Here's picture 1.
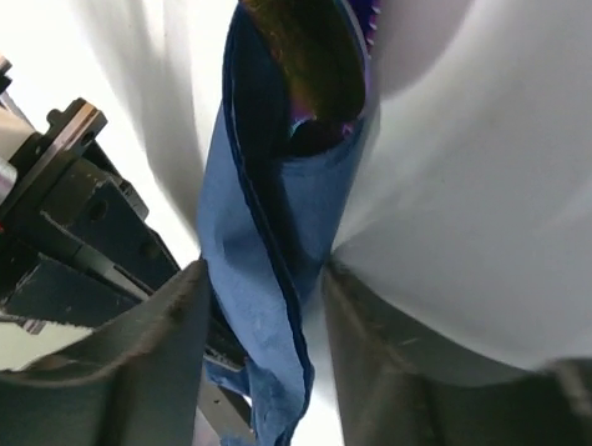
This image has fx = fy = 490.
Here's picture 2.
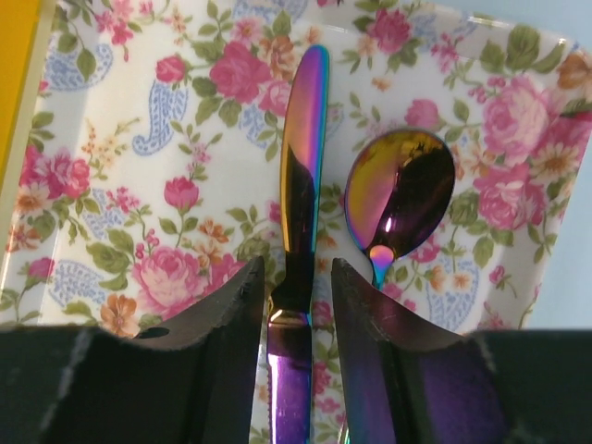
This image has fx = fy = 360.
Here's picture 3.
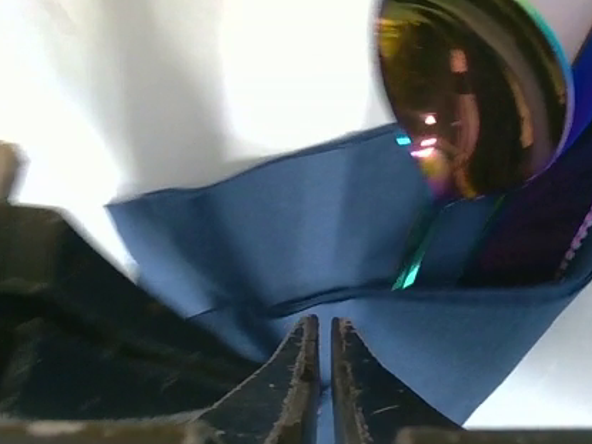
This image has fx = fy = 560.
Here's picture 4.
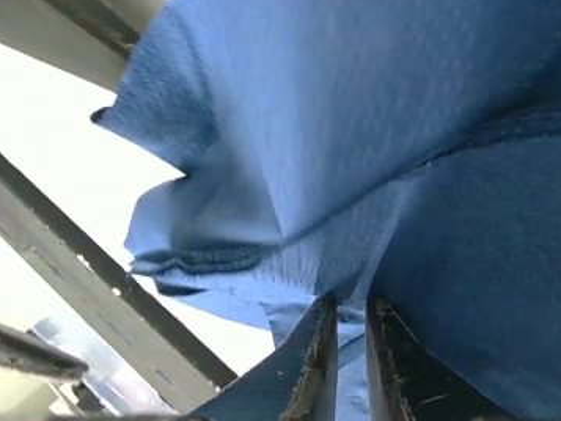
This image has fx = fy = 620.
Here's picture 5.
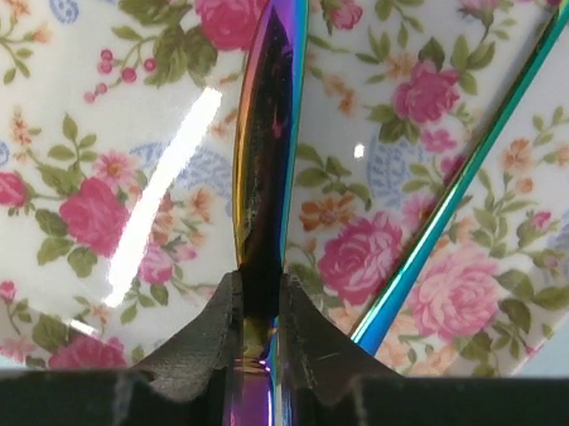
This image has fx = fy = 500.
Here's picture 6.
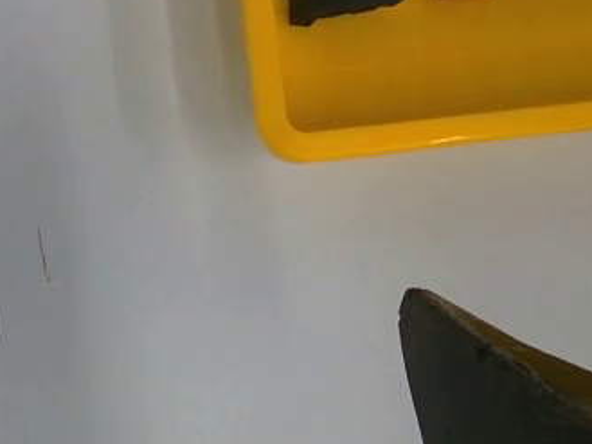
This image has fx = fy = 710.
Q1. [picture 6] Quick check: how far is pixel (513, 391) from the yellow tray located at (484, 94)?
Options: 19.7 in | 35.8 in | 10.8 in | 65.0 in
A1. 10.8 in

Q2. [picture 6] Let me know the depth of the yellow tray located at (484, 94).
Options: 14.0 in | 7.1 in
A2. 14.0 in

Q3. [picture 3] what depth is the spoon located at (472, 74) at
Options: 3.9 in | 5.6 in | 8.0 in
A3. 3.9 in

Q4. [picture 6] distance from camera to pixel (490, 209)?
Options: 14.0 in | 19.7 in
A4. 14.0 in

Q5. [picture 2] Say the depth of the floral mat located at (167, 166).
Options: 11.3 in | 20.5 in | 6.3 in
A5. 6.3 in

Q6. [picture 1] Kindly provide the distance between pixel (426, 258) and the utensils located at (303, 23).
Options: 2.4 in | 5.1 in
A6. 2.4 in

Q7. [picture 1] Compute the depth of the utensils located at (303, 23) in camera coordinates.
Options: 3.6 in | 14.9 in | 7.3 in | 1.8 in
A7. 3.6 in

